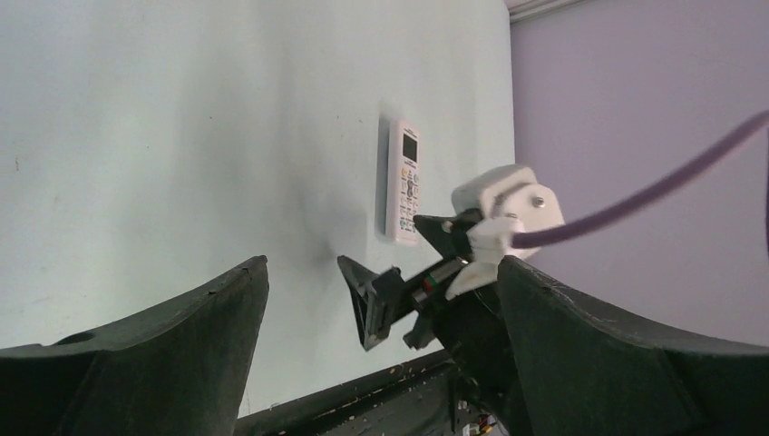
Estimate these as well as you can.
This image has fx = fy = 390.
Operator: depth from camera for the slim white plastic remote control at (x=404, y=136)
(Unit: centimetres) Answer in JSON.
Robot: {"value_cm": 42}
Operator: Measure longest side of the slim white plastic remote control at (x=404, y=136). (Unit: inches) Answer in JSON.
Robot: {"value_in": 5}
